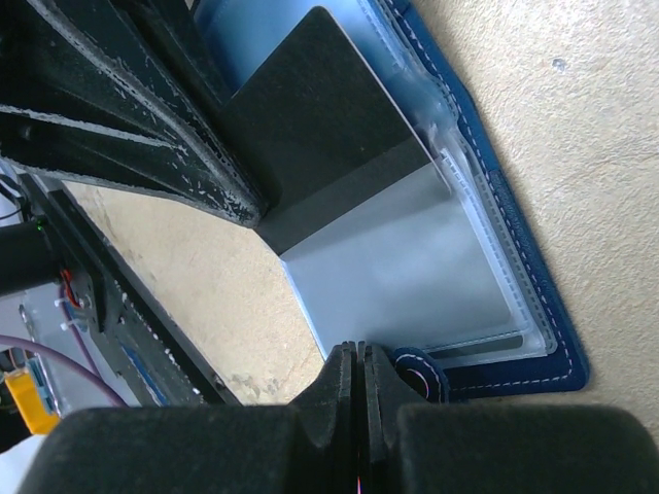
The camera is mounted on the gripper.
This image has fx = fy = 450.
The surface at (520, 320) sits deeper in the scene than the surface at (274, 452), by 3.0 in.
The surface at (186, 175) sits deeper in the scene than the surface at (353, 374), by 1.5 in.
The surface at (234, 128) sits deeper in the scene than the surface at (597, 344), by 1.5 in.
